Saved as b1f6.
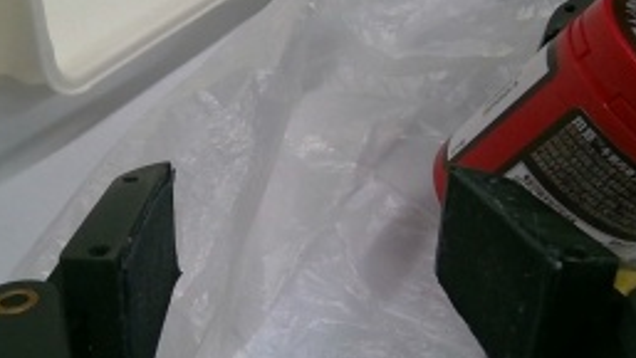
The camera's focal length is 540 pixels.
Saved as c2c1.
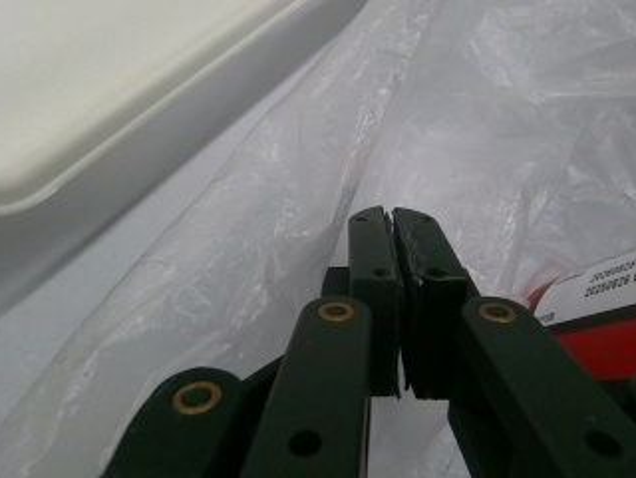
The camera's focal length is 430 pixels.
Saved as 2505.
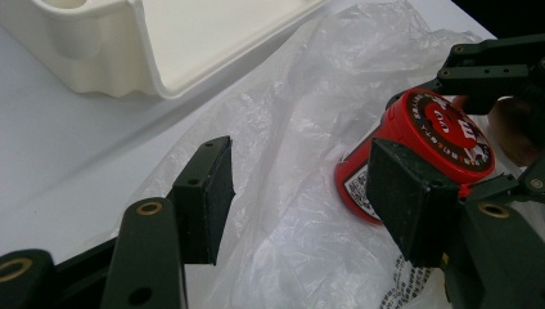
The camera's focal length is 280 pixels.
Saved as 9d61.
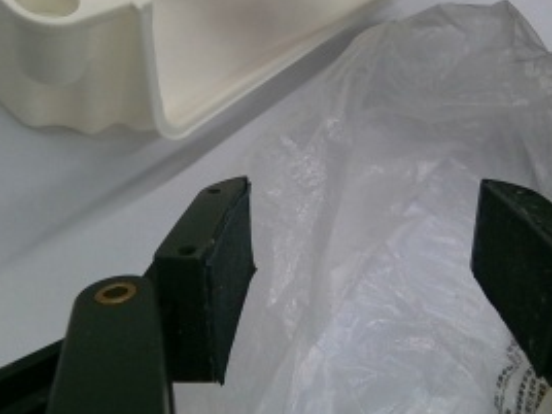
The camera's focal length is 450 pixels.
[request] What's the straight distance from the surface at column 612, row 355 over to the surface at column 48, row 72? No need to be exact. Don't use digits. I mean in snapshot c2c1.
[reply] six inches
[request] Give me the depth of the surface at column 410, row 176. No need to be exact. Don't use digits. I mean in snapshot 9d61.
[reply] ten inches
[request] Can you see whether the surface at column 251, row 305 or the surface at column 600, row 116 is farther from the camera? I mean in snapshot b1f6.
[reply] the surface at column 251, row 305
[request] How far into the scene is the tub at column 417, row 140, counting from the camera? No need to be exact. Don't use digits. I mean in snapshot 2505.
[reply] six inches
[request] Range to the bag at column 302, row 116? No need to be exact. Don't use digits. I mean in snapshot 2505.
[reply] nine inches
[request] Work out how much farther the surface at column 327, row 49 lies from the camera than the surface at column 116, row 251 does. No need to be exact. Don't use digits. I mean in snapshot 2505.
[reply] seven inches
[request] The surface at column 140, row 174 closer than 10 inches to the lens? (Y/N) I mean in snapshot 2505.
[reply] Y
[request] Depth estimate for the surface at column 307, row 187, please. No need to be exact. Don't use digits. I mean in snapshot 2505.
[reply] eight inches
